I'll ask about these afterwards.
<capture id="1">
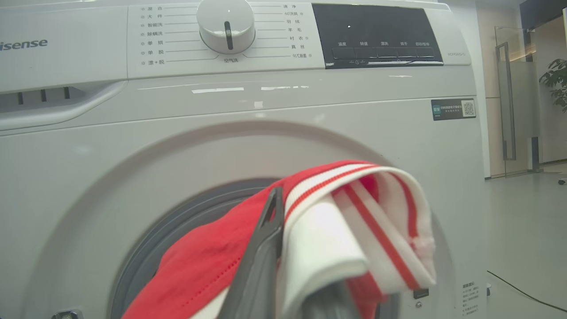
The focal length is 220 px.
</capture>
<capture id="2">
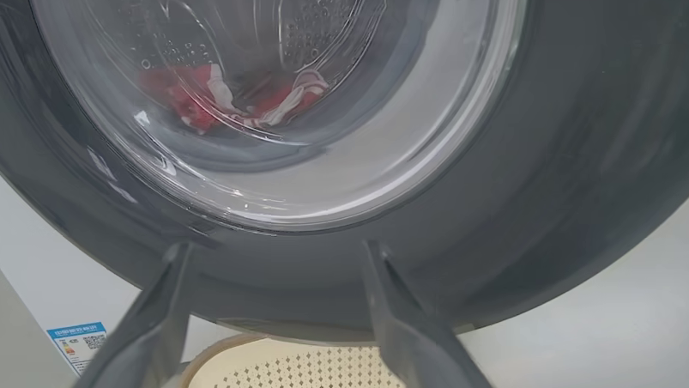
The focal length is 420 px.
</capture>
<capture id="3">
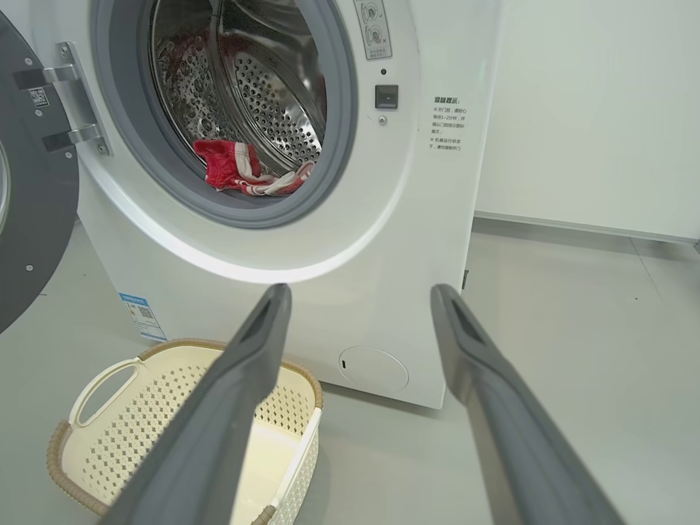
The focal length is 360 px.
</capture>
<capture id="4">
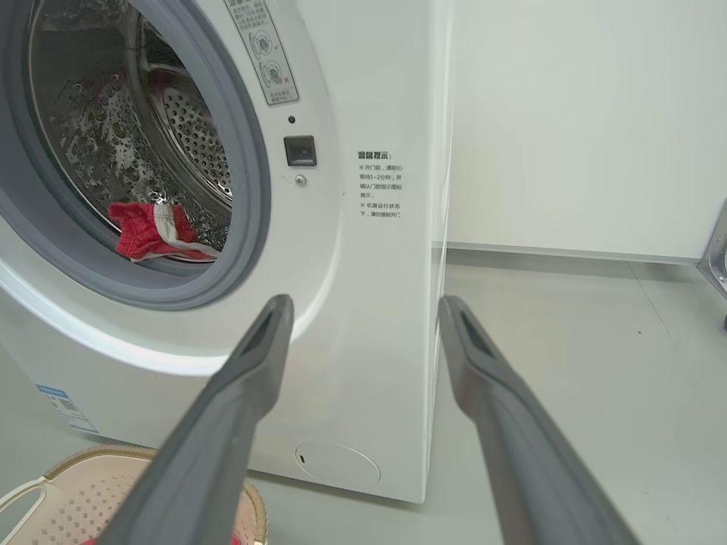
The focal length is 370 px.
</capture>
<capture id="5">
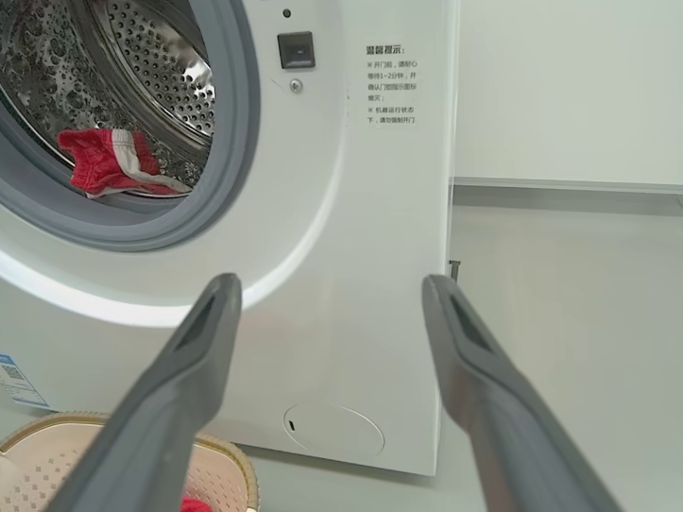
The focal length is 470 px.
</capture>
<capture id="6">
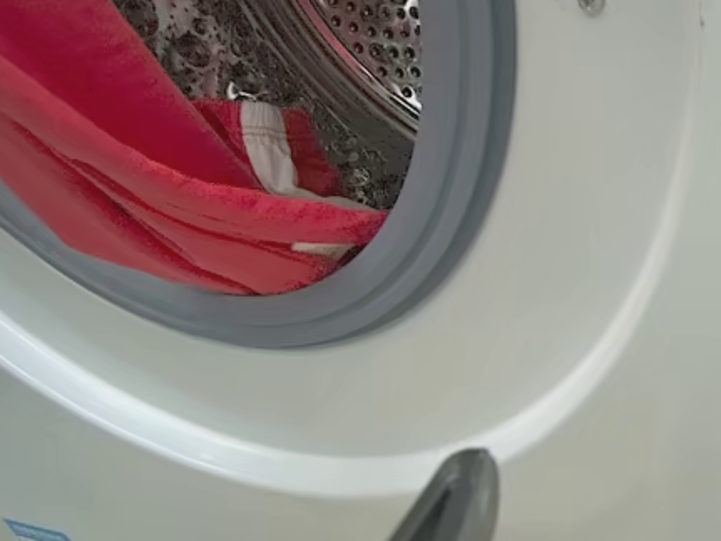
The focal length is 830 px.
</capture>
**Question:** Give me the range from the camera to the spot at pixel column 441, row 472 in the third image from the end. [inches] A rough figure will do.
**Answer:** 20

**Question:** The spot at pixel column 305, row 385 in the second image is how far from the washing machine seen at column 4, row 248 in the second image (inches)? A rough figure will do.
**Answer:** 13

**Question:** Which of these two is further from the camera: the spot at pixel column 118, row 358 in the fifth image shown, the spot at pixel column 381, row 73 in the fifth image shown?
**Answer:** spot at pixel column 118, row 358 in the fifth image shown

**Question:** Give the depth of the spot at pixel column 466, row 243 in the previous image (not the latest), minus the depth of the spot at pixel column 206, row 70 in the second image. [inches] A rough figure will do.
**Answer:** 19

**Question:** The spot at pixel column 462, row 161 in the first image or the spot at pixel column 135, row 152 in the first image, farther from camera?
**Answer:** spot at pixel column 462, row 161 in the first image

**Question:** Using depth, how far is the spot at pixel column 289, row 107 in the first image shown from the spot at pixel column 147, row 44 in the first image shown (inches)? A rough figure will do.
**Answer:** 6

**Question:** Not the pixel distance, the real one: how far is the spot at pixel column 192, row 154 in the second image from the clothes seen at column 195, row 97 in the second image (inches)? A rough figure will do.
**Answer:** 2

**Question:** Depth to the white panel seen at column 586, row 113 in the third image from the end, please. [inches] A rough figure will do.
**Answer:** 27

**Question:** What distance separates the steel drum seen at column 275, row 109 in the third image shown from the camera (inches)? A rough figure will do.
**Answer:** 28

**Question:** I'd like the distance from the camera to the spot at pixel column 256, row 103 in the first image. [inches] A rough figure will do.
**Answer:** 8

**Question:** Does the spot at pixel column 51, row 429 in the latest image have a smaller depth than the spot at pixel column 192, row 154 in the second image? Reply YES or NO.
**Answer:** NO.

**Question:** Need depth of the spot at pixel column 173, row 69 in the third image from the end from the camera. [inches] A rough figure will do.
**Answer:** 23

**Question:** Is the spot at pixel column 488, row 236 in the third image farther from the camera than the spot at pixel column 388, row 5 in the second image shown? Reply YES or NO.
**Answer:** YES.

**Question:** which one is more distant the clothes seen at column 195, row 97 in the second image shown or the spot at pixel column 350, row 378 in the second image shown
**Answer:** spot at pixel column 350, row 378 in the second image shown

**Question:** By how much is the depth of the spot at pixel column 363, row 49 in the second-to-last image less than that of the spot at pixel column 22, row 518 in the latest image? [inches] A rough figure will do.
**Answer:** 14

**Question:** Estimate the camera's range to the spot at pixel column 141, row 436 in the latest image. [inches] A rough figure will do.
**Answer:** 18

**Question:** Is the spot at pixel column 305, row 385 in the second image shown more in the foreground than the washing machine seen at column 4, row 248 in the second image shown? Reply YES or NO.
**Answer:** NO.

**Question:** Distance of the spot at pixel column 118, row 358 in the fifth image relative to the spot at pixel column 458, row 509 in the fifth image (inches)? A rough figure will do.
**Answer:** 15

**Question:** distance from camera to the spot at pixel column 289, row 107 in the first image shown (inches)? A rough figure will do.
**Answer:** 8

